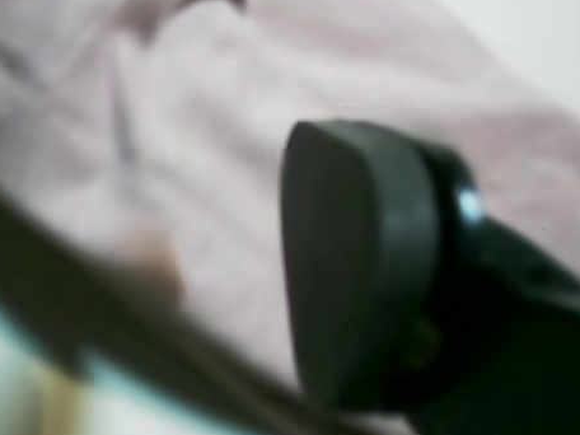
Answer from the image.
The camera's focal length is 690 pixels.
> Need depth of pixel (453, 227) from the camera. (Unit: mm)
I'd estimate 82 mm.
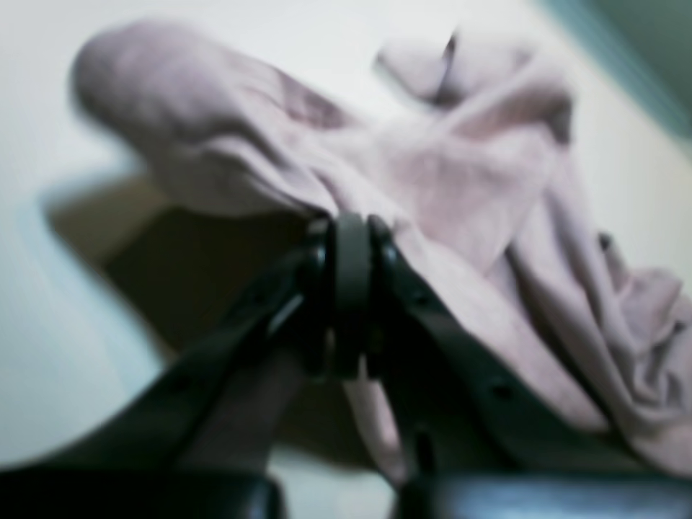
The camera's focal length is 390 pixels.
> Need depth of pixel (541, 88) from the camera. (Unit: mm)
I'd estimate 273 mm.
